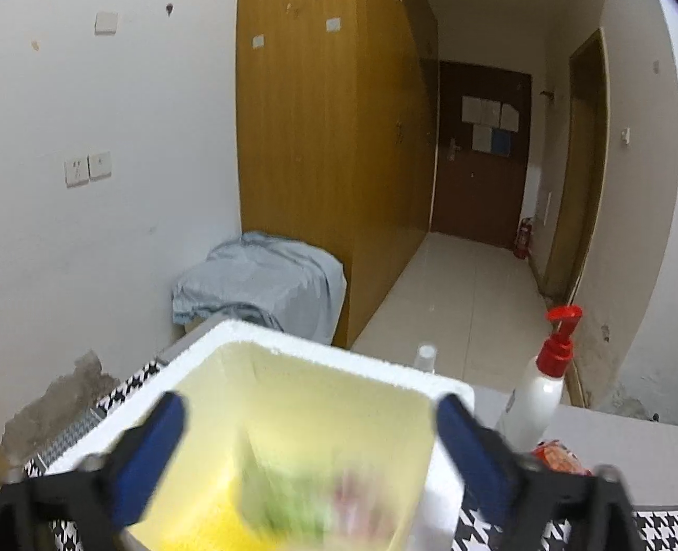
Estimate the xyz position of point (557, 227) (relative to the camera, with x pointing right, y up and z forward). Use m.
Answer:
(1.781, 0.427, 2.159)

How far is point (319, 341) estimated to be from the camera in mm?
1334

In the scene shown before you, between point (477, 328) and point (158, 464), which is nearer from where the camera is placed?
point (158, 464)

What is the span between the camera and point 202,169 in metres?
1.231

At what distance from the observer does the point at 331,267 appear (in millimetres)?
1341

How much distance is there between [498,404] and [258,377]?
31.6 cm

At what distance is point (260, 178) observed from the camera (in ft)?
4.673

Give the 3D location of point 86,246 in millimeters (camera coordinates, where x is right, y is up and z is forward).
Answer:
(-811, 117, 806)

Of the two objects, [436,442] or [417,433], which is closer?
[436,442]

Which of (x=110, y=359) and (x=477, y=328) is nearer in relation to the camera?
(x=110, y=359)

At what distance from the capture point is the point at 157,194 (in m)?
1.048

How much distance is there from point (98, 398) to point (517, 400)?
1.292m

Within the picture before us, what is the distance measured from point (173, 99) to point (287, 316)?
95.6 centimetres

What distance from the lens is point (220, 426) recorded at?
0.674 feet

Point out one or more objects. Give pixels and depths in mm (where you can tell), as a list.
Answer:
- pump bottle (540, 394): 196 mm
- table (645, 446)
- green-and-pink soft pack (309, 499)
- foam box (341, 368): 188 mm

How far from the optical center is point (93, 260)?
0.839 m

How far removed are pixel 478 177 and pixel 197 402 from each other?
12.115 feet

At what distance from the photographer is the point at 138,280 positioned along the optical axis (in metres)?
1.040
